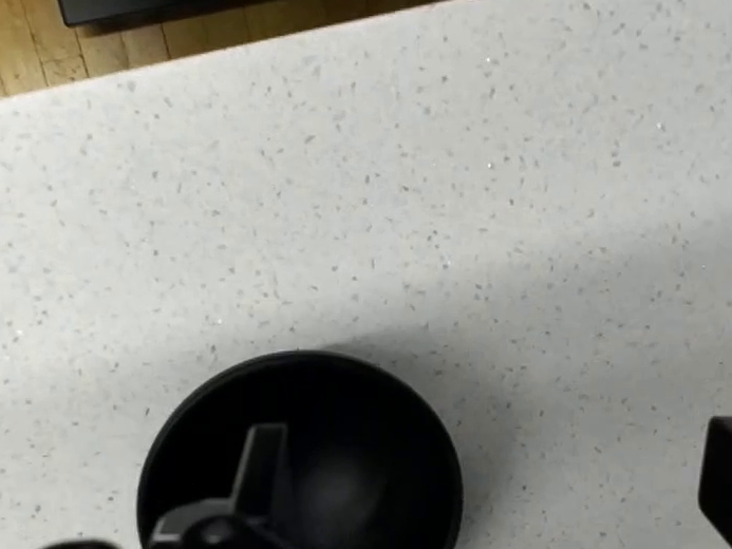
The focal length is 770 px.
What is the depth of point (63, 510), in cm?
34.0
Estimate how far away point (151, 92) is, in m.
0.302
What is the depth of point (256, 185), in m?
0.316
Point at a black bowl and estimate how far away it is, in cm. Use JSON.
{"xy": [374, 470], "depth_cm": 34.0}
